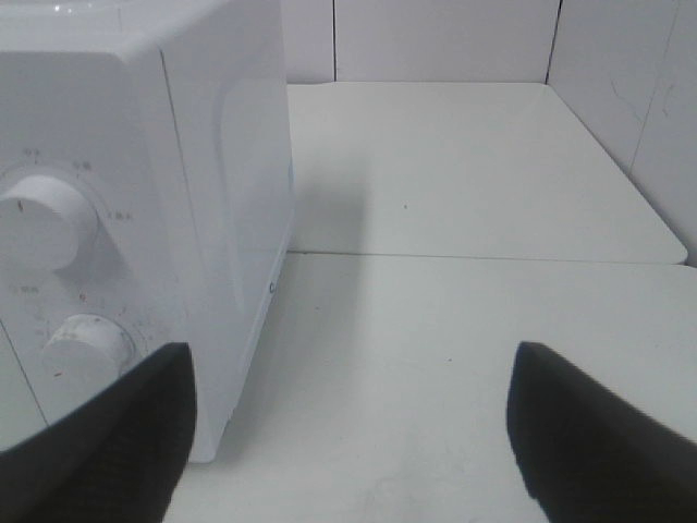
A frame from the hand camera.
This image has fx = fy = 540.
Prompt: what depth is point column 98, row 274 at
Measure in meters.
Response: Around 0.248 m.

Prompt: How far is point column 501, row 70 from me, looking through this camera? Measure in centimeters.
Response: Around 99.5 cm.

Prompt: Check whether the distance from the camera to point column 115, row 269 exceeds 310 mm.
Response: No.

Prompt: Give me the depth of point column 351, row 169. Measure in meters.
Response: Around 0.711 m.

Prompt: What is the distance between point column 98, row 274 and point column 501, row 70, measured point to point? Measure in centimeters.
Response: Around 90.3 cm.

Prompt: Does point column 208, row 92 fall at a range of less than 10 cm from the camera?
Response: No.

